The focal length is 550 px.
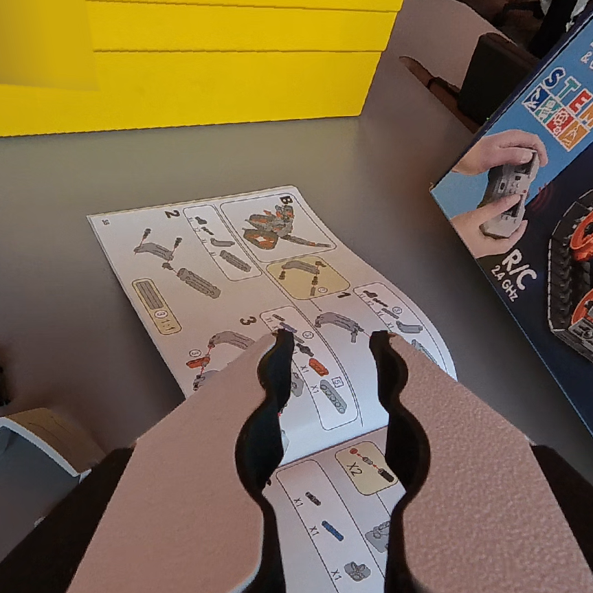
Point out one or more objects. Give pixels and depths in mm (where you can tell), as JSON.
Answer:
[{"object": "pale curved panel", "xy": [27, 439]}, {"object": "open instruction booklet", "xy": [255, 268], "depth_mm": 302}]

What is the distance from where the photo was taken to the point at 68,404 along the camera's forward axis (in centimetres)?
23.1

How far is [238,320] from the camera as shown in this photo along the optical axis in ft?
0.860

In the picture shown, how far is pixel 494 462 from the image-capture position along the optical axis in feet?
0.279

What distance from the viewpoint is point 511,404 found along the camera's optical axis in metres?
0.262

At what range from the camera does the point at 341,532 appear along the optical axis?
196 mm

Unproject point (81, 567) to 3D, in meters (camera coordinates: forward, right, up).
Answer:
(0.072, -0.028, -0.037)

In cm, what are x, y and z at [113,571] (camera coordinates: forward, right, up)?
(7.1, -2.4, -3.7)

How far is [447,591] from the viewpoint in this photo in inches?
2.51

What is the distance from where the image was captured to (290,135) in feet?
1.369

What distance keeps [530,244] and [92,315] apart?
214 millimetres

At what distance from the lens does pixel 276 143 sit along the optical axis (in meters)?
0.407
